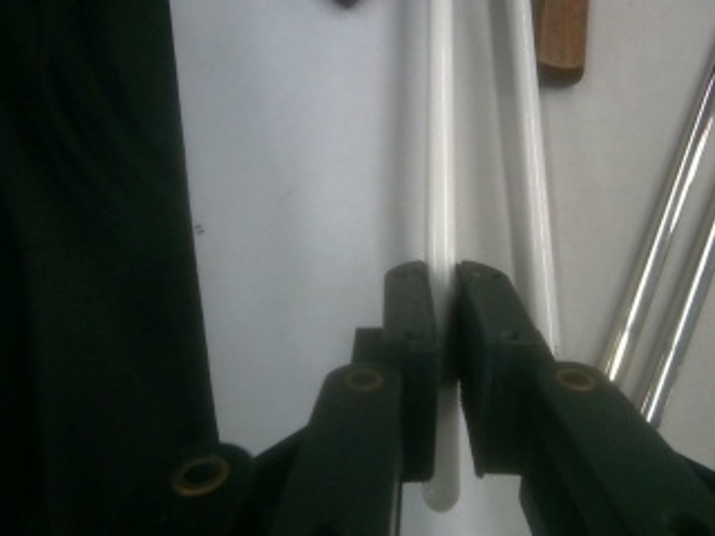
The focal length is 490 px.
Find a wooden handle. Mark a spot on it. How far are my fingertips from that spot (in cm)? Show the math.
Where the fingertips would meet: at (437, 305), depth ≈ 11.2 cm
Wooden handle: at (568, 27), depth ≈ 14.0 cm
Forward = object depth − fingertip depth = 14.0 − 11.2 = 2.8 cm
Right of the fingertips ≈ 4.0 cm
Down from the fingertips ≈ -7.9 cm
Distance = √(forward² + right² + down²) = √(2.8² + 4.0² + (-7.9)²) = 9.3 cm
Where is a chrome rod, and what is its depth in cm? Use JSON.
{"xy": [713, 231], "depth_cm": 14.1}
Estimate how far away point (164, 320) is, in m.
0.144
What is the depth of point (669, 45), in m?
0.150
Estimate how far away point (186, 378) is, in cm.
13.7
